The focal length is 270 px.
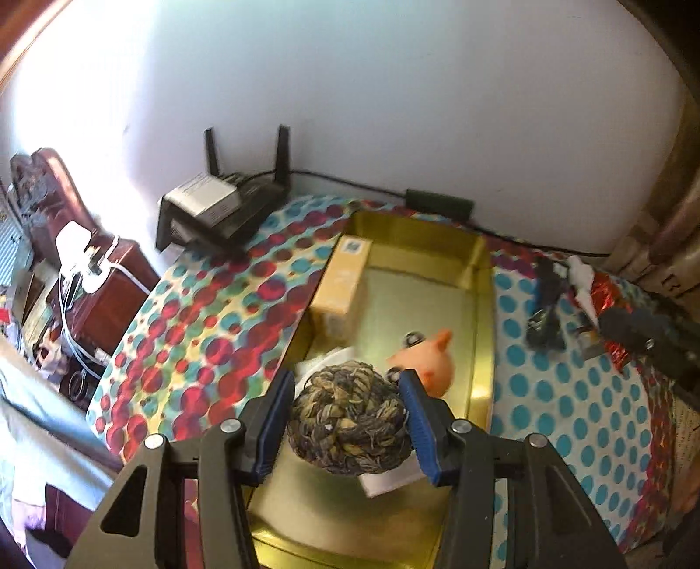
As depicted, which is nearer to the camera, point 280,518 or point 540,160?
point 280,518

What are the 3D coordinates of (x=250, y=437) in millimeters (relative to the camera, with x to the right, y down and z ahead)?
(-29, 41, 70)

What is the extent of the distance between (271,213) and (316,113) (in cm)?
15.7

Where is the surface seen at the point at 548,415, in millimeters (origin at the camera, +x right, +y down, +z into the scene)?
(200, 111, 191)

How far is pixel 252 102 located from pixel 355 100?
0.15 metres

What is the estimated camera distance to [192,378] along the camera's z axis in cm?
23.1

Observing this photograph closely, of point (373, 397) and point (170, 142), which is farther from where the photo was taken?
point (170, 142)

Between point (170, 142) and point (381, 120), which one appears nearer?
point (381, 120)

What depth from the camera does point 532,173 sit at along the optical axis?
262 mm

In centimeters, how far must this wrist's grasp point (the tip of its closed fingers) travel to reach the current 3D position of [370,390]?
3.3

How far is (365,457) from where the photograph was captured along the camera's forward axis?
9.2 centimetres

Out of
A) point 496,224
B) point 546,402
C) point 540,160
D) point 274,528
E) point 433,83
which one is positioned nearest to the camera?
point 274,528

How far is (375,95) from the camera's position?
0.26 metres

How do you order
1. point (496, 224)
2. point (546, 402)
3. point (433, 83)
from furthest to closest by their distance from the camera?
point (496, 224) > point (433, 83) > point (546, 402)

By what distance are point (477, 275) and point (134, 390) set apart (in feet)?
1.33

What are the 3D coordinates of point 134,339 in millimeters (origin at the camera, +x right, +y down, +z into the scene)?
(-260, 47, 255)

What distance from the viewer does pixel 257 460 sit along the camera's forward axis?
0.07 m

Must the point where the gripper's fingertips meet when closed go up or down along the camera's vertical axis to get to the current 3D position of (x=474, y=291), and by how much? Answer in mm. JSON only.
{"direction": "up", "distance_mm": 46}

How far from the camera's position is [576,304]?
0.26 m

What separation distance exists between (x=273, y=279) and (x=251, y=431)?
24.3 centimetres

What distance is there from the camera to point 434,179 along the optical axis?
33.1 cm

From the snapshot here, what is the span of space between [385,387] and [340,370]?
1.9cm

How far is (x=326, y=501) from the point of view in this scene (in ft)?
0.55

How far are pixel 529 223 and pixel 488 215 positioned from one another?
0.07 meters

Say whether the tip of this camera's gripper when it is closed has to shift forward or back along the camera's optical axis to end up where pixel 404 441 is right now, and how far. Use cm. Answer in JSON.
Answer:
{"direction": "back", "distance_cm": 3.3}

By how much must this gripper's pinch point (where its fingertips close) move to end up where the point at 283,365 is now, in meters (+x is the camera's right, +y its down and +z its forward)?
(-0.045, 0.011, 0.057)

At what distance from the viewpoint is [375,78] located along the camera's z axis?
238mm
